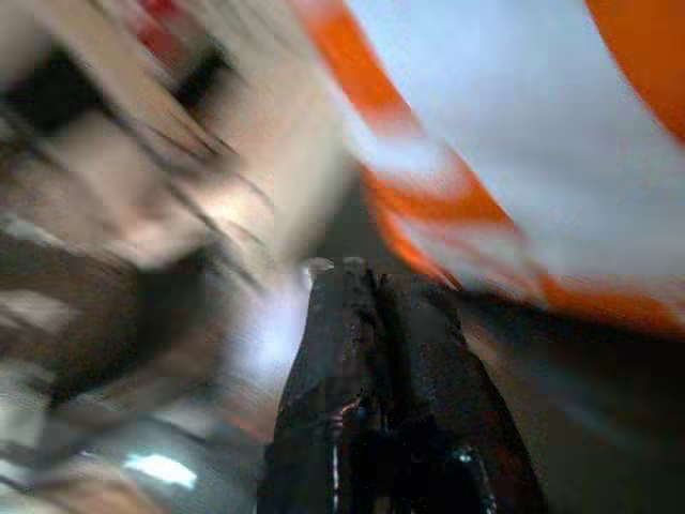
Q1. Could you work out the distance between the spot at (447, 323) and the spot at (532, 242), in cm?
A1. about 10.7 centimeters

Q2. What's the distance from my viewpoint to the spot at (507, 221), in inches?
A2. about 6.2 inches

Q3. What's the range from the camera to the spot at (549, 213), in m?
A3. about 0.140 meters

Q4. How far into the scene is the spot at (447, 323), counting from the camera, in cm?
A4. about 7.3 centimeters

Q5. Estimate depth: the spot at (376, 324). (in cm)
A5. about 7.2 centimeters

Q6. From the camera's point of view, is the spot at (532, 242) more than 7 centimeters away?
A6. yes

